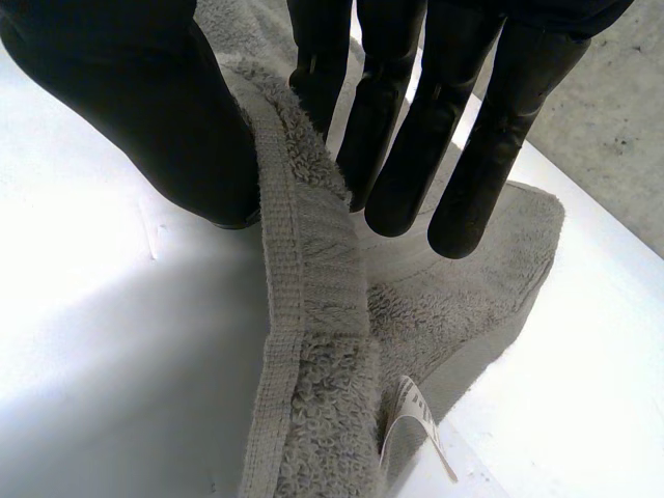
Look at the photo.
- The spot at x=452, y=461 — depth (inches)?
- 6.8 in
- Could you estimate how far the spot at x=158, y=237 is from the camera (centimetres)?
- 17.8 cm
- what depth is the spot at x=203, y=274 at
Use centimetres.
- 17.6 cm
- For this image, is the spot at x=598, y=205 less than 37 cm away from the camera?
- no
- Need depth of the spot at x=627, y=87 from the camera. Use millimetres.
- 537 mm
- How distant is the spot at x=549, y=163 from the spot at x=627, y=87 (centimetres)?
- 12.9 cm
